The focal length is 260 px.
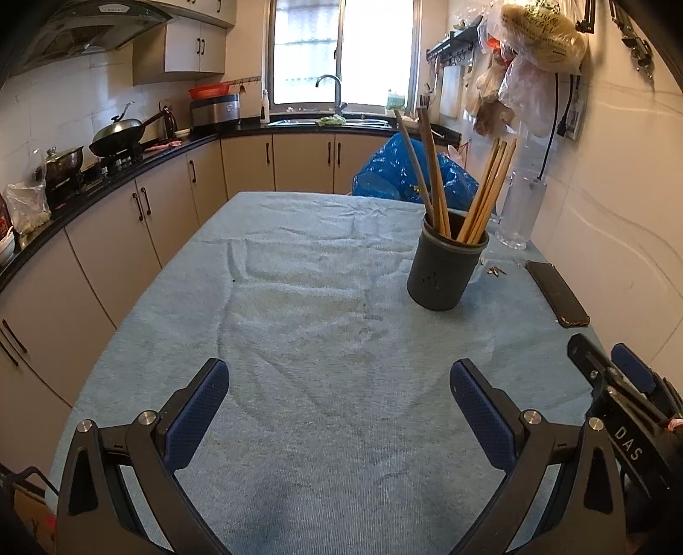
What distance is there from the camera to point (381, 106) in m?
1.659

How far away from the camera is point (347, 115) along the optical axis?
1591 mm

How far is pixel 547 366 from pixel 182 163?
1.511 metres

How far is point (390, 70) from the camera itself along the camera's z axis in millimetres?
1464

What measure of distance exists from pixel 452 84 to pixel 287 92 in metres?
1.264

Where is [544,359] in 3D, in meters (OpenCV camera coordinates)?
(0.258, 0.095, 0.247)

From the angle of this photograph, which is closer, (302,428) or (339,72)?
(302,428)

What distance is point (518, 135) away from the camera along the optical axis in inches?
25.40

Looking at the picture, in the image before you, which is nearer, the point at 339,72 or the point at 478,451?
the point at 478,451

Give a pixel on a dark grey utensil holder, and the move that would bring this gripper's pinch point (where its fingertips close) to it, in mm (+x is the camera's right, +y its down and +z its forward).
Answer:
(444, 269), offset (115, -51, 142)

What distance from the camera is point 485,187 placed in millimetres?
269

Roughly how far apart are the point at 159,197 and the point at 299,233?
0.963 meters

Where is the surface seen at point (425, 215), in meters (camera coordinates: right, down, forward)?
(0.099, -0.079, 0.284)

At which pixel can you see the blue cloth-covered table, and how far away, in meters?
(299,299), 0.313 meters

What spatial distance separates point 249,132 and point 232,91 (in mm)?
729

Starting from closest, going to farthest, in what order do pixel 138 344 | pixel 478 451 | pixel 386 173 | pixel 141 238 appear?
pixel 478 451 → pixel 138 344 → pixel 386 173 → pixel 141 238

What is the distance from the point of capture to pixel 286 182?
1.506 meters

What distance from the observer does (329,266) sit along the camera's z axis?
367mm

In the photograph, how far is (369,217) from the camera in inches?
19.57
